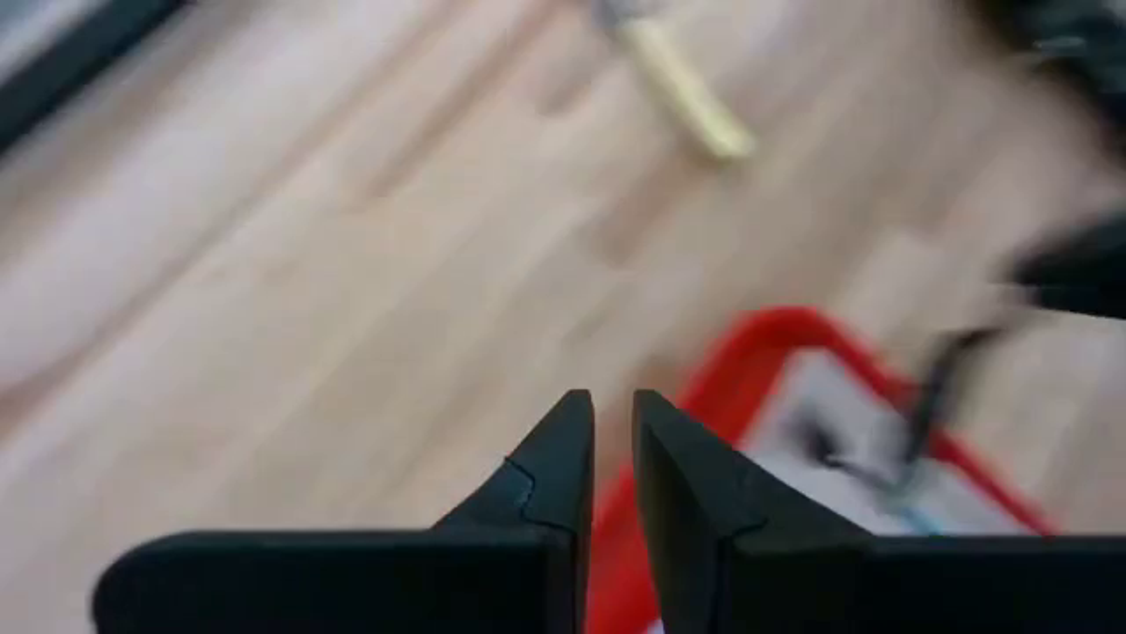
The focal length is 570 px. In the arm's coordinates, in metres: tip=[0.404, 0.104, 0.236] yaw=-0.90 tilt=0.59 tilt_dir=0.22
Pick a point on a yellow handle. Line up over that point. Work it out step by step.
Yellow handle: at (692, 97)
Spot straight below the gripper: (474, 422)
Offset right in the picture ≈ 0.133 m
Offset up in the picture ≈ 0.208 m
Picture right, in the arm's axes = (cos(yaw), sin(yaw)) = (cos(-0.90), sin(-0.90)) = (0.622, -0.783)
Picture up, in the arm's axes = (-sin(yaw), cos(yaw)) = (0.783, 0.622)
Move = offset right · picture right + offset up · picture up = 0.133 · (0.622, -0.783) + 0.208 · (0.783, 0.622) = (0.246, 0.025) m
Target = tip + move = (0.404, 0.104) + (0.246, 0.025) = (0.650, 0.129) m
Distance to move = √(0.246² + 0.025²) = 0.247 m
Lined up already (within 0.02 m)? 0.247 ≥ 0.02, so no
